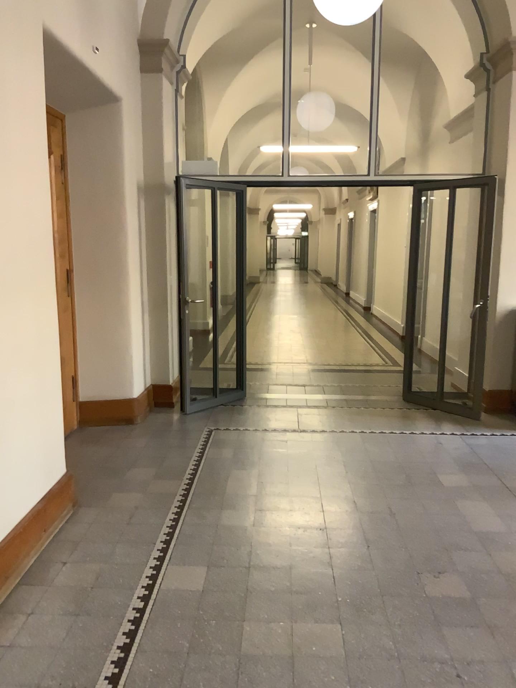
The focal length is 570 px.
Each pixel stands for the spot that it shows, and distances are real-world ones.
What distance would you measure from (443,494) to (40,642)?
241 centimetres

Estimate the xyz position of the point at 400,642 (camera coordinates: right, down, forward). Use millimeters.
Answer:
(560, 1194, 2236)

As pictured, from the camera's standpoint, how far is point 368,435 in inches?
181

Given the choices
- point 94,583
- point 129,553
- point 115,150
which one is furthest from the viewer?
point 115,150

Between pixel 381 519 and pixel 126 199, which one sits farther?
pixel 126 199

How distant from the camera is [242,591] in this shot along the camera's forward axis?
256cm

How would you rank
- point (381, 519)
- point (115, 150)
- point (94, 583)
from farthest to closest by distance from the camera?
point (115, 150) > point (381, 519) > point (94, 583)

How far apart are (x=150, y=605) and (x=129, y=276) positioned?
3003 millimetres

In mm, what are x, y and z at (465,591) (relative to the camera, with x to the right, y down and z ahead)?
(929, 1137, 2557)

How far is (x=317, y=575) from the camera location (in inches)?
106

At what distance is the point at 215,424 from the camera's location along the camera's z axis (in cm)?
484

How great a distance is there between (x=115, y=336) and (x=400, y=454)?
250cm

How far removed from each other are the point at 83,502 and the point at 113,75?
310 cm

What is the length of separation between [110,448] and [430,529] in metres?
2.37

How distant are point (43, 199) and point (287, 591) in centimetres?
219

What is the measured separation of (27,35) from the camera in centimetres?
269

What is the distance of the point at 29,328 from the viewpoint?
2826 mm

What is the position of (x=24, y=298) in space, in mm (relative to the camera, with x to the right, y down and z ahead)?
(-1134, -186, 2791)

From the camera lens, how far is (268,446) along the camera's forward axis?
4.36 meters

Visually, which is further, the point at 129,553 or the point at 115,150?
the point at 115,150

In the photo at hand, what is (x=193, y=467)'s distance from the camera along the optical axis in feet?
12.9

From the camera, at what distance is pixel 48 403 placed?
296cm
